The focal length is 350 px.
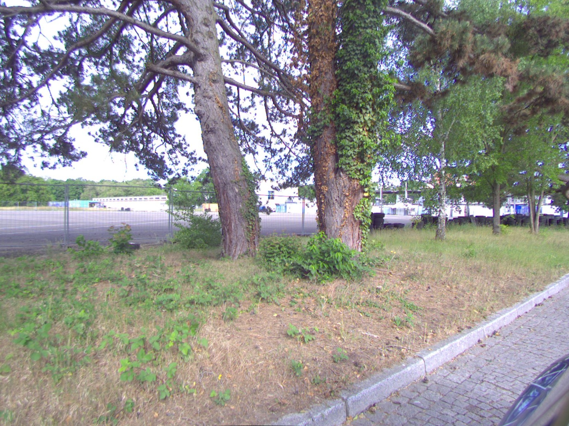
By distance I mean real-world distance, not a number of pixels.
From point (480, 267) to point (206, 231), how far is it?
25.7 feet

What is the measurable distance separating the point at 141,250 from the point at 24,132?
15.6ft

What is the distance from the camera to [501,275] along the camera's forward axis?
7.38 m

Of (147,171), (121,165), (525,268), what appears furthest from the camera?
(147,171)

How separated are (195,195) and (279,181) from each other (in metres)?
3.17

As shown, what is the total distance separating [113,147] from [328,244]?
10253 millimetres

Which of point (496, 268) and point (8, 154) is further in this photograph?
point (8, 154)

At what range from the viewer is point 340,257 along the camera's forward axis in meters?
5.63

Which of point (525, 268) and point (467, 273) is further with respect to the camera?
point (525, 268)

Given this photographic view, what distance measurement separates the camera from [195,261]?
7.29 metres

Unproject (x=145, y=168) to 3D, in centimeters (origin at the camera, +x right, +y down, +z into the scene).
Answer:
(-583, -181, 1435)

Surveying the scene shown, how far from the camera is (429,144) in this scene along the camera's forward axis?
16.2 meters

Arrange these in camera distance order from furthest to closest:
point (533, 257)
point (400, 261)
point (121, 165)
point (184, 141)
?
point (184, 141)
point (121, 165)
point (533, 257)
point (400, 261)

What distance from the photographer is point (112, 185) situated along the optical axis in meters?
11.4

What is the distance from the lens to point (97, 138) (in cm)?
1368

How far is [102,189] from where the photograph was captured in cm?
1127

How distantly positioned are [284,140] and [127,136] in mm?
5611

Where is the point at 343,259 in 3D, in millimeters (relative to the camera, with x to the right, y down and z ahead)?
(951, 722, 5830)

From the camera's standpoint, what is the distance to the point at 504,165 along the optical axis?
16.4 meters

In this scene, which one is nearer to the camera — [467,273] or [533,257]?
[467,273]

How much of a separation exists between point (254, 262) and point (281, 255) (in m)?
0.65

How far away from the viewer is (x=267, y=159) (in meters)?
12.7

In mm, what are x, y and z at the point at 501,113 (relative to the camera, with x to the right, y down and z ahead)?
(4978, -2223, 8510)
